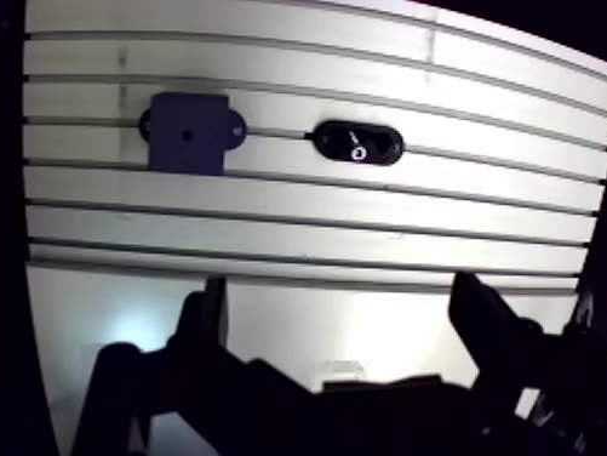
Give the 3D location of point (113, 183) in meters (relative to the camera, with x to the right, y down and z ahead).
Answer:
(-0.217, -0.052, 0.501)

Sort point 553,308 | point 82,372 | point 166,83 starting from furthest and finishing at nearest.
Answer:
point 553,308 > point 82,372 > point 166,83

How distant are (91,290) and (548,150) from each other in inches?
24.52

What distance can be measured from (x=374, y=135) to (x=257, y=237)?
18.0 centimetres

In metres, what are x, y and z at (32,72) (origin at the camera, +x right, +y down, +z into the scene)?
(-0.305, -0.180, 0.442)

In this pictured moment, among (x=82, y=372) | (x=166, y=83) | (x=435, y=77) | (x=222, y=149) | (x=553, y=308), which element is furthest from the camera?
(x=553, y=308)

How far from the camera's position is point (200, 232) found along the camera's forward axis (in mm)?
535

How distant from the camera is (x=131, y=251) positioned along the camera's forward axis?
1.746ft

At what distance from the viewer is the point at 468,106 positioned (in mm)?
530

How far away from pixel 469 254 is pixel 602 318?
1.954 metres

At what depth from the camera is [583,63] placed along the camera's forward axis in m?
0.533

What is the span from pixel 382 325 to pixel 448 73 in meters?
0.330

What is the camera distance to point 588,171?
1.915 feet

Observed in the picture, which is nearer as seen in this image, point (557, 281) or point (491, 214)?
point (491, 214)

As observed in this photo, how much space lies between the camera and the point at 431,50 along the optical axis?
1.648 ft

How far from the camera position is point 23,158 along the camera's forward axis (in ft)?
1.561

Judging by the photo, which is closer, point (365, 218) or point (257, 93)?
point (257, 93)

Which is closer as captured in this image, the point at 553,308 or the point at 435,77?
the point at 435,77

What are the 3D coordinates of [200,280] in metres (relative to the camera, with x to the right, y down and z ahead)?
(-0.123, 0.063, 0.545)

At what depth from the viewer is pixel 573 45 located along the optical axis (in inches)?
20.84

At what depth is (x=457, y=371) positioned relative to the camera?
2.121ft

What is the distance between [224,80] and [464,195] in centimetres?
32.6

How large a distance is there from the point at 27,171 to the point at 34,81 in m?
0.108
